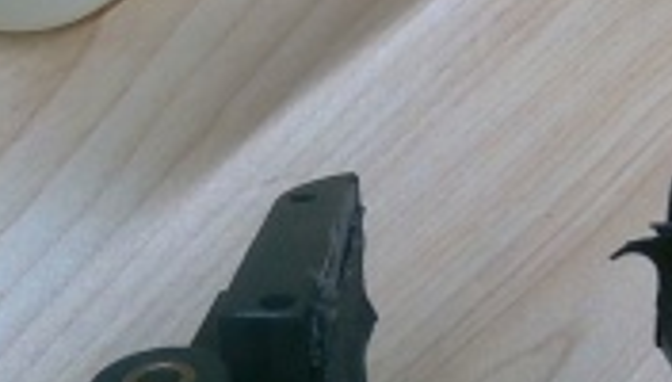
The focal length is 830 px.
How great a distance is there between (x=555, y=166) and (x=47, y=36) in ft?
0.361

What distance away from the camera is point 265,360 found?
0.262 feet

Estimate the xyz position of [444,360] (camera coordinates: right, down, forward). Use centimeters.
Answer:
(2.1, 3.3, 15.7)

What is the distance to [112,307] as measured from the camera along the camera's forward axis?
163mm

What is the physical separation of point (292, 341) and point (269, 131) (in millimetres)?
101

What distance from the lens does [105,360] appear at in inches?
6.26

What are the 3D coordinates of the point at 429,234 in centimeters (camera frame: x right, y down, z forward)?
(1.9, 0.9, 16.7)

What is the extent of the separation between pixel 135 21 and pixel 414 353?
93 mm

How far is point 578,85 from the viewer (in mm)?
180

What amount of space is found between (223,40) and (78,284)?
6.0cm

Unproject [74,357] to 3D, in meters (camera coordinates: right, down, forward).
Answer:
(-0.048, 0.031, 0.159)

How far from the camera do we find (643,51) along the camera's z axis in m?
0.183

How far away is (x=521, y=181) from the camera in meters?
0.171

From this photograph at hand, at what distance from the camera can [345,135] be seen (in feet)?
0.577

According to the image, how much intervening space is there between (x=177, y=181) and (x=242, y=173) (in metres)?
0.013

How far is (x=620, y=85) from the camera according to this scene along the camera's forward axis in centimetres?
18.0

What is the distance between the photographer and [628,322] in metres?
0.159
